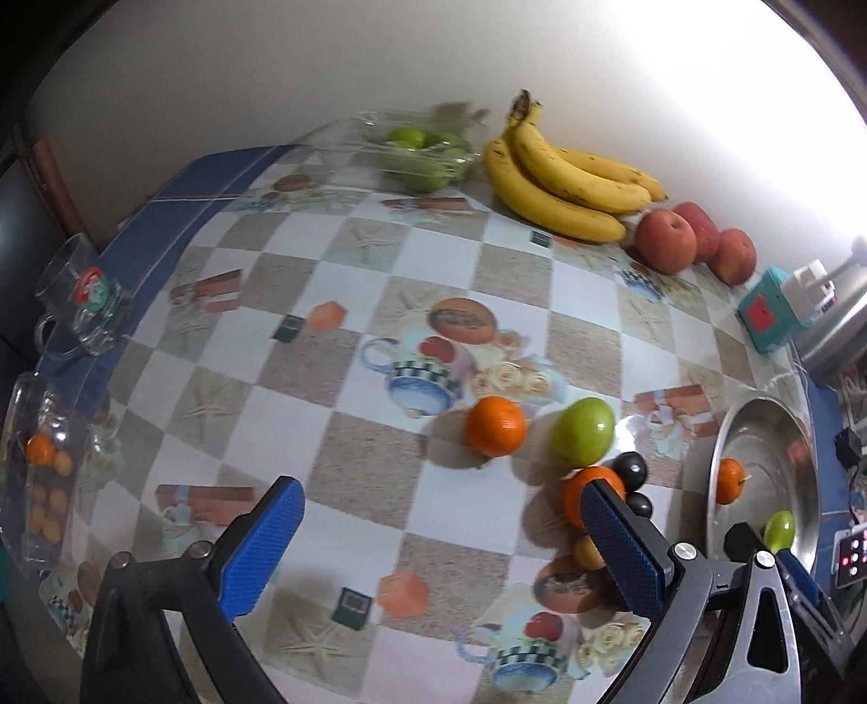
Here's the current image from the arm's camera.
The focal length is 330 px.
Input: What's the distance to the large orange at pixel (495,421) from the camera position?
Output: 0.185 metres
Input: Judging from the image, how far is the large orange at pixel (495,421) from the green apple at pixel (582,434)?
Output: 0.054 metres
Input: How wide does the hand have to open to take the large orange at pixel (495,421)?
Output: 0.035 metres
